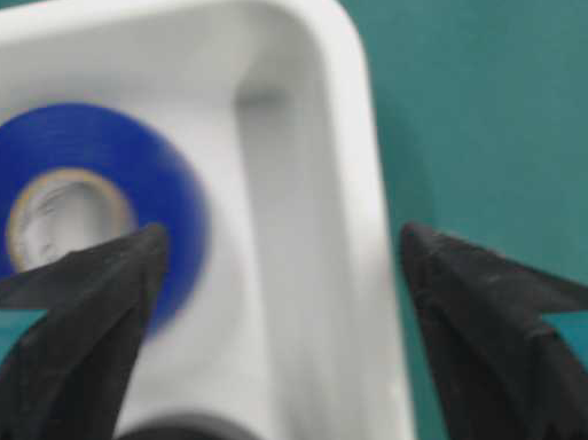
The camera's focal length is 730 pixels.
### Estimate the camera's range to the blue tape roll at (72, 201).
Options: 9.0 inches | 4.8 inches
9.0 inches

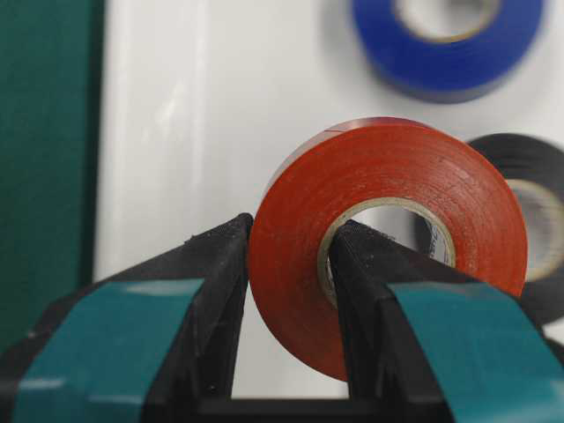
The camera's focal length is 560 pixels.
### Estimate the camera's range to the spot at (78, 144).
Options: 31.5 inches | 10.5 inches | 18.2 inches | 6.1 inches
10.5 inches

